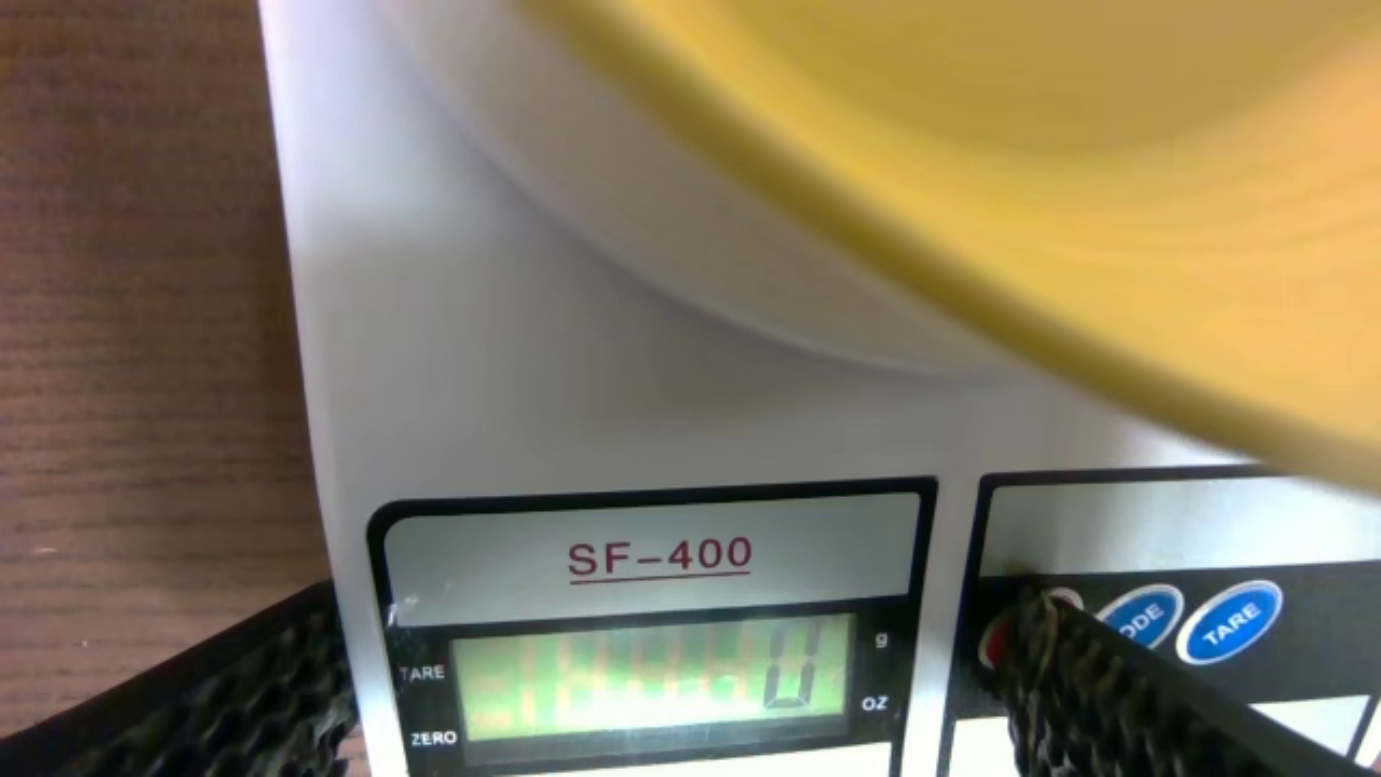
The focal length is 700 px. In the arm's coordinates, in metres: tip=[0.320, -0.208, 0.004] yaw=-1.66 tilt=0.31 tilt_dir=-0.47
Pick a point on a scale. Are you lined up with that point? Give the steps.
Scale: pixel (663, 516)
Where the gripper would land: (689, 637)
Error right in the image ≈ -0.004 m
Error up in the image ≈ 0.021 m
Image right, in the arm's axes = (cos(yaw), sin(yaw)) = (cos(-1.66), sin(-1.66)) = (-0.089, -0.996)
Image up, in the arm's axes = (-sin(yaw), cos(yaw)) = (0.996, -0.089)
Move = error right × image right + error up × image up = -0.004 × (-0.089, -0.996) + 0.021 × (0.996, -0.089) = (0.021, 0.002) m
Target = tip + move = (0.320, -0.208) + (0.021, 0.002) = (0.341, -0.206) m
Distance to move = √(0.021² + 0.002²) = 0.021 m
Lined up (within 0.02 m)? 0.021 ≥ 0.02, so no
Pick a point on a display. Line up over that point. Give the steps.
Display: pixel (736, 670)
Where the gripper would land: (689, 637)
Error right in the image ≈ 0.006 m
Error up in the image ≈ -0.002 m
Image right, in the arm's axes = (cos(yaw), sin(yaw)) = (cos(-1.66), sin(-1.66)) = (-0.089, -0.996)
Image up, in the arm's axes = (-sin(yaw), cos(yaw)) = (0.996, -0.089)
Move = error right × image right + error up × image up = 0.006 × (-0.089, -0.996) + (-0.002) × (0.996, -0.089) = (-0.003, -0.006) m
Target = tip + move = (0.320, -0.208) + (-0.003, -0.006) = (0.317, -0.214) m
Distance to move = √((-0.003)² + (-0.006)²) = 0.007 m
Lined up to begin with (within 0.02 m)? 0.007 < 0.02, so yes
